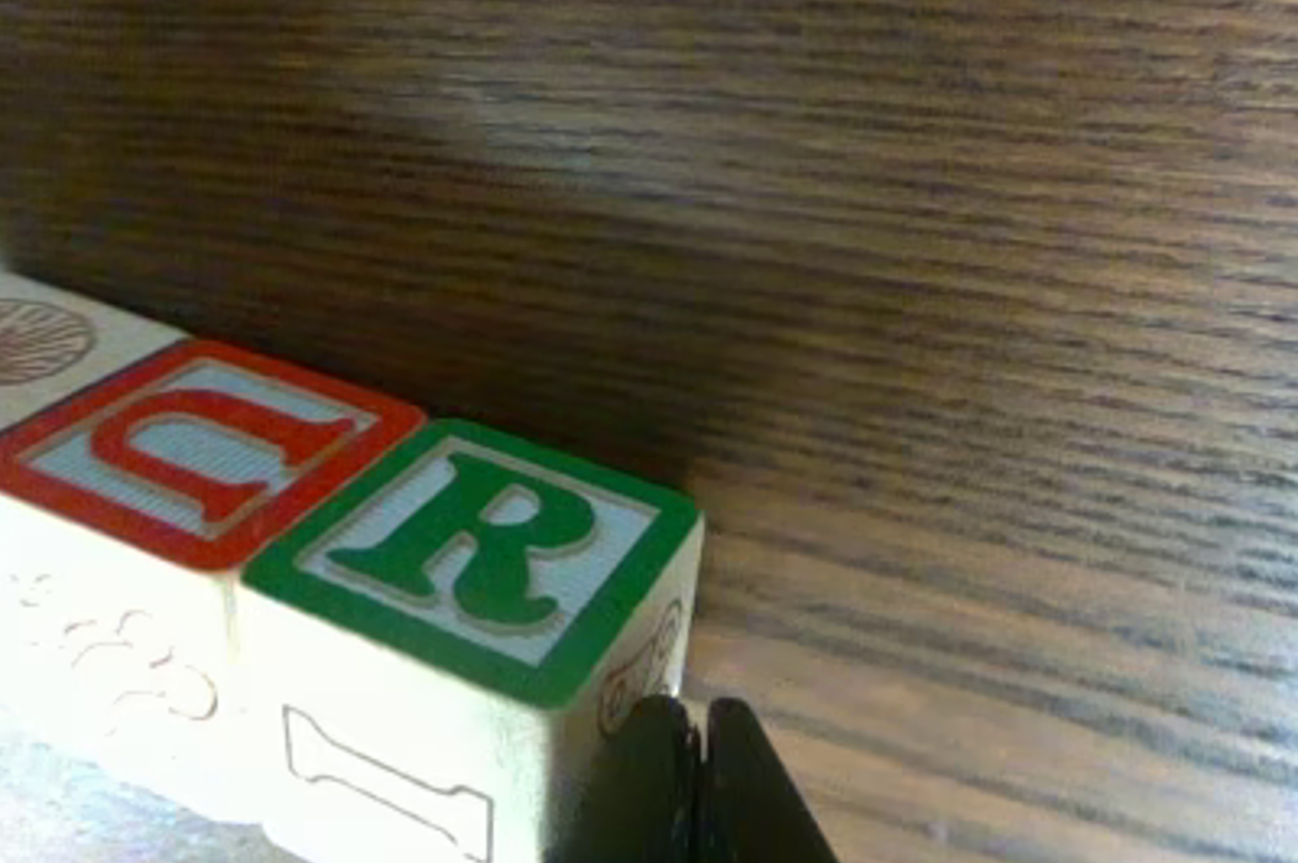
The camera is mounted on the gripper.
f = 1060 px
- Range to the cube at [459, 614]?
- 0.081 meters.
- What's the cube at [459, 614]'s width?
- 0.031 meters.
